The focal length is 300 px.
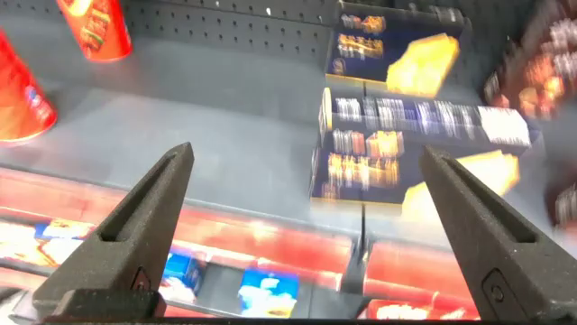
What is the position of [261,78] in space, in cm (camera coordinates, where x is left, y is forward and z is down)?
(3.6, 42.2, -11.8)

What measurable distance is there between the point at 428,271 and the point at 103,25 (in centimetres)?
48.7

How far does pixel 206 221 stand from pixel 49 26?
45.5 cm

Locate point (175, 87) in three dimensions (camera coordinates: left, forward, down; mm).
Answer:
(148, 394, -98)

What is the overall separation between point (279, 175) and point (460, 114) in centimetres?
17.2

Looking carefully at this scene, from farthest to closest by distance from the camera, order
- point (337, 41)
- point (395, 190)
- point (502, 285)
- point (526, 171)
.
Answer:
point (337, 41)
point (526, 171)
point (395, 190)
point (502, 285)

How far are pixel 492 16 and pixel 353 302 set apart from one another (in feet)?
1.808

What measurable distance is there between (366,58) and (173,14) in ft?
0.990

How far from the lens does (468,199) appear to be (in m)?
0.093

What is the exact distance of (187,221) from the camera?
28.1cm

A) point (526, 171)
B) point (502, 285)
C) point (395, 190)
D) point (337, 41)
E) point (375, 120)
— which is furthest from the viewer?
point (337, 41)

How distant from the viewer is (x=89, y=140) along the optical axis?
1.061 feet

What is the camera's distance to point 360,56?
1.358 ft

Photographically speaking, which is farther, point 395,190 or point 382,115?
point 395,190

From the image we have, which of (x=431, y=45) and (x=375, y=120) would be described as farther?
(x=431, y=45)

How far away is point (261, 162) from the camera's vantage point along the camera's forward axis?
0.319 meters

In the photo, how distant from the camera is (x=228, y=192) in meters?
0.292

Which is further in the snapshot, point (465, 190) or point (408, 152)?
point (408, 152)

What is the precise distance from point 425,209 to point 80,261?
287 millimetres

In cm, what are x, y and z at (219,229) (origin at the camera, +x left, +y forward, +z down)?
(6.3, 27.9, 6.5)

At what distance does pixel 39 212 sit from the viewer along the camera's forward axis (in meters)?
0.298

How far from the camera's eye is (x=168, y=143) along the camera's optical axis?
0.329 meters

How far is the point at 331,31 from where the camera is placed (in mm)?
431
